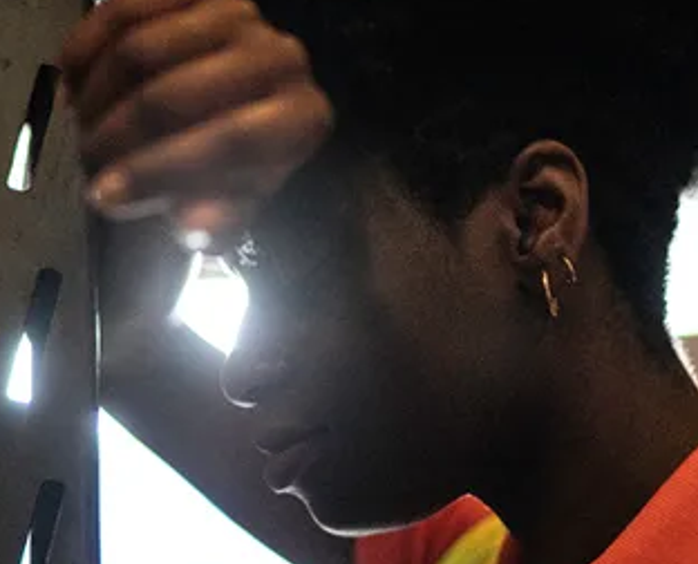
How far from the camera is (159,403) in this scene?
133 centimetres

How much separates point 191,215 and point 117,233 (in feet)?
0.82

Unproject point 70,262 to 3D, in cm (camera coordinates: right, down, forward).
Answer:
(-14, -1, 74)

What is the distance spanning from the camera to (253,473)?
1.36 m

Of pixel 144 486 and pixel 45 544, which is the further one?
pixel 144 486

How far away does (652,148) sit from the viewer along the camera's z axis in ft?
3.54

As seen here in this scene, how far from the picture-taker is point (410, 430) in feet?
3.20

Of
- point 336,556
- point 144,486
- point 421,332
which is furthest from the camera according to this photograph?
point 144,486

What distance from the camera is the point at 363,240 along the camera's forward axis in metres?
0.99

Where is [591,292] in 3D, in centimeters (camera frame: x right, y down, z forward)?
(18, 1, 105)

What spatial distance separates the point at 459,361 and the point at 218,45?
339 mm

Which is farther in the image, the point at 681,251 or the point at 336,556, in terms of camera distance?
the point at 681,251

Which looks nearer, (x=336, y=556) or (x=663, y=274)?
(x=663, y=274)

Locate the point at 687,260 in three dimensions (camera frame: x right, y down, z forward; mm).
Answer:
(1335, -84, 5667)

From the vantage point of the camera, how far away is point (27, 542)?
0.72 m

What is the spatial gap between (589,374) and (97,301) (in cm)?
41

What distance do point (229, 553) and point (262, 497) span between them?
4248 millimetres

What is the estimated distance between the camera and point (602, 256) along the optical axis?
1.06 metres

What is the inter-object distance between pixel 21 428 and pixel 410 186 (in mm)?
369

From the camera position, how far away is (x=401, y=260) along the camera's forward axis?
985mm

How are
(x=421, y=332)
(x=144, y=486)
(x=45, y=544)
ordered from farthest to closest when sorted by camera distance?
(x=144, y=486) → (x=421, y=332) → (x=45, y=544)

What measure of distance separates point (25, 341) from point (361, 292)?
29 cm

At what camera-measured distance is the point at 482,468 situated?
3.32 ft
